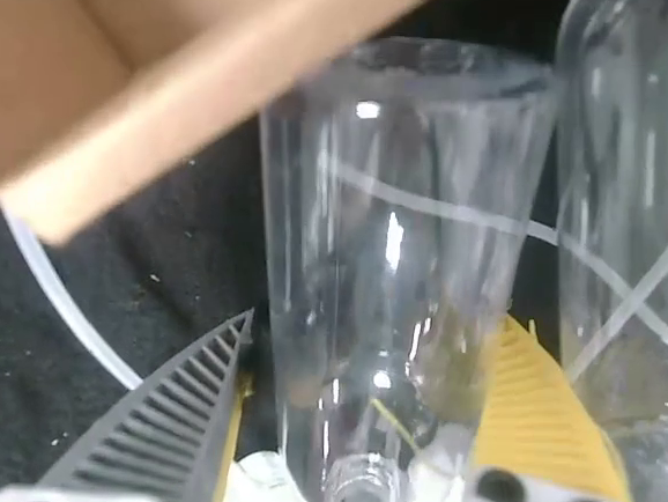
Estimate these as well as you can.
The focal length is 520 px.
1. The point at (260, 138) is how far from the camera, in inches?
about 4.3in
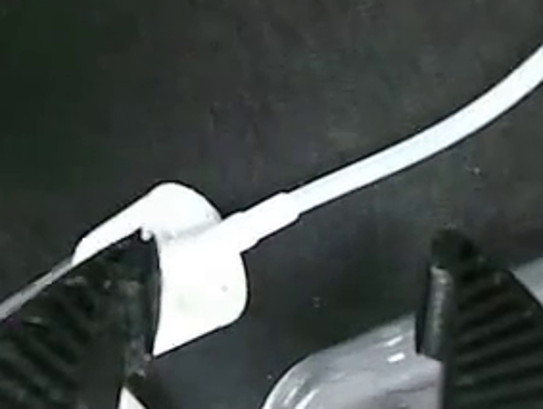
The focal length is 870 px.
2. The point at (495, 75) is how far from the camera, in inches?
about 4.8in
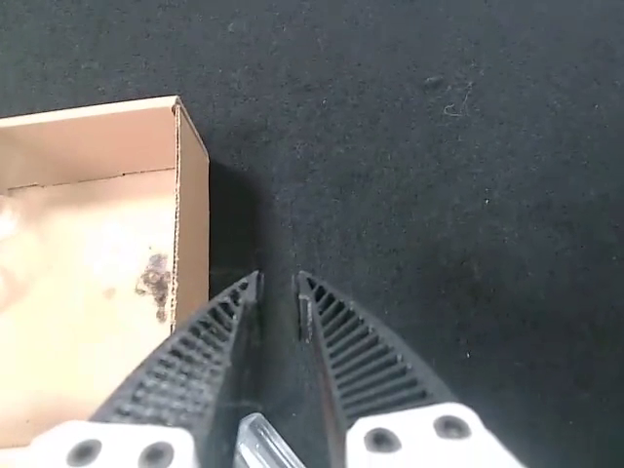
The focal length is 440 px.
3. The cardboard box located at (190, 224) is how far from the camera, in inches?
about 7.5in
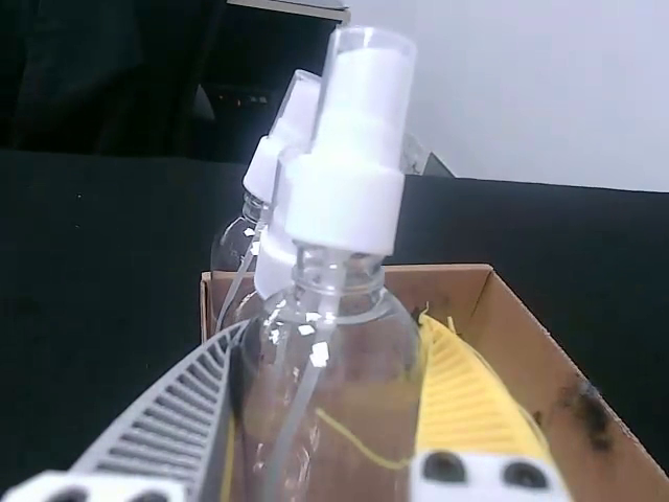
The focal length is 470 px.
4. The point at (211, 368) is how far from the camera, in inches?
about 4.0in
